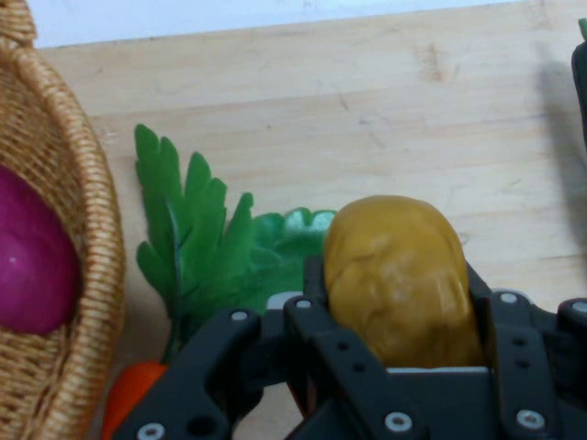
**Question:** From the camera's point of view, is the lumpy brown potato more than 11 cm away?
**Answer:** yes

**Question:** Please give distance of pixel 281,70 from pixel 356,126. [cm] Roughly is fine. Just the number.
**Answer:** 5

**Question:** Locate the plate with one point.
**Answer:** can't see any plate

